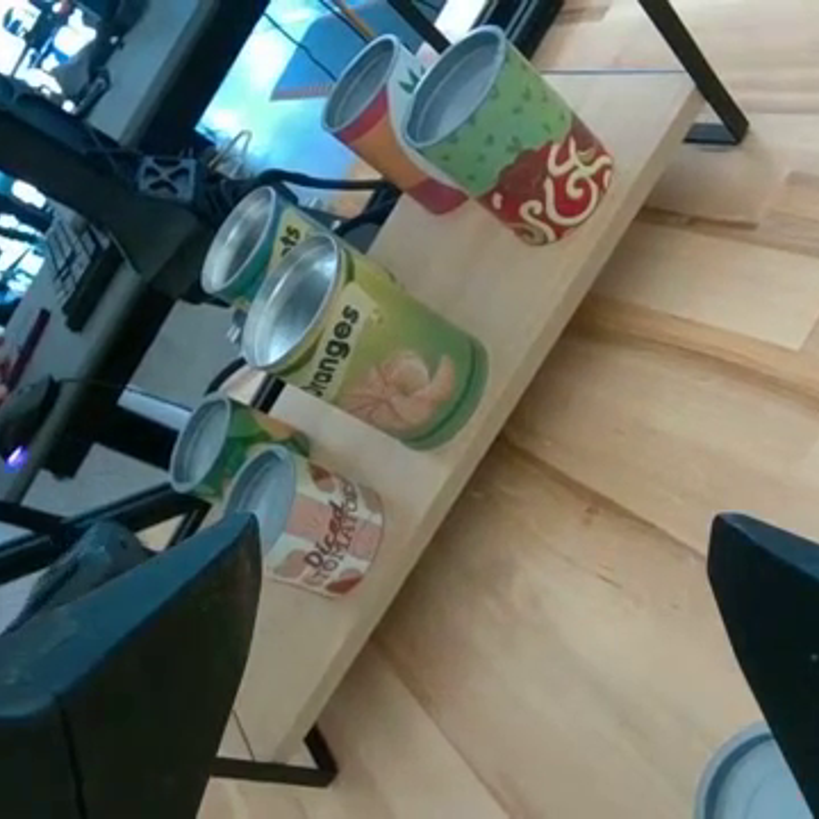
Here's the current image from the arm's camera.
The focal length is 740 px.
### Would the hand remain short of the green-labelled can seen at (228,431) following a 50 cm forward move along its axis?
no

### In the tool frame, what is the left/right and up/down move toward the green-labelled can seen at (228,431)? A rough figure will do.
left by 12 cm; down by 10 cm

